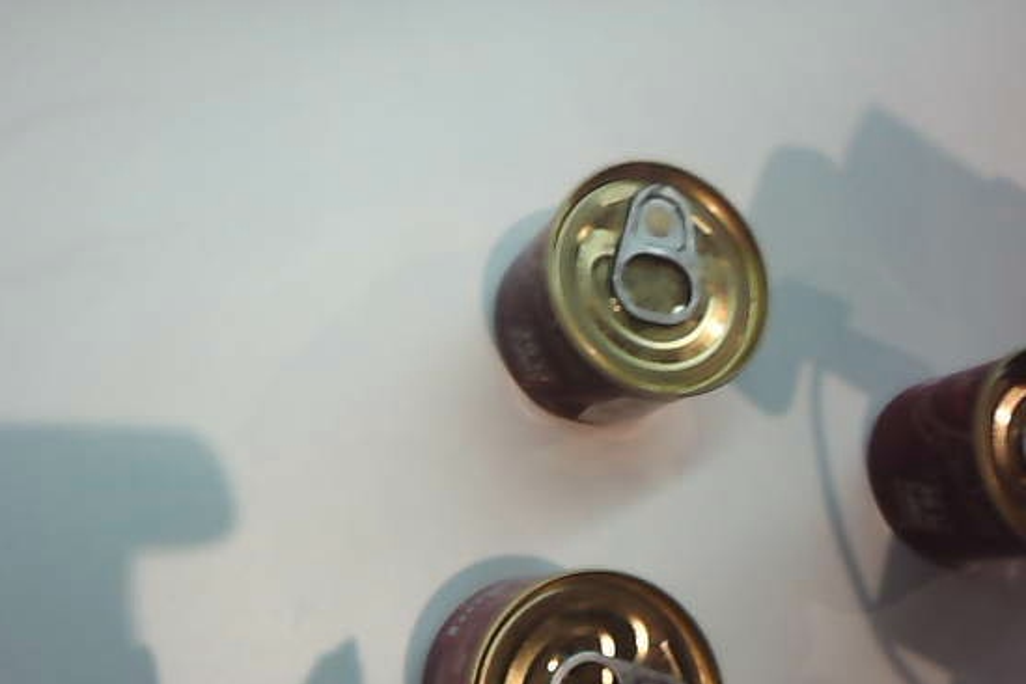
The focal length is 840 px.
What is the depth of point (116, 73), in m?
0.20
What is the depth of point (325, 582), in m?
0.19
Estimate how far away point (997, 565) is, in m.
0.24
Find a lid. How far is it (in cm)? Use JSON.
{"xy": [659, 295], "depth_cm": 18.7}
